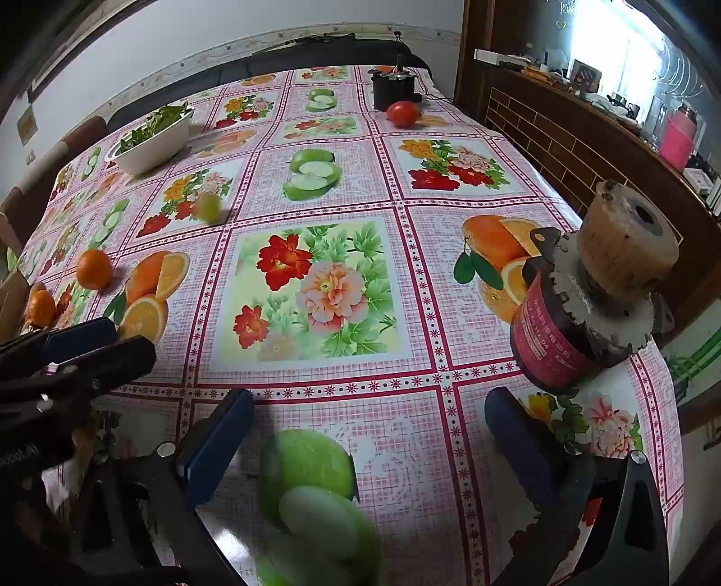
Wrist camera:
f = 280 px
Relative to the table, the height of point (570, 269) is 55 mm.
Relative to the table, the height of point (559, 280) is 53 mm.
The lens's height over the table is 117 mm.
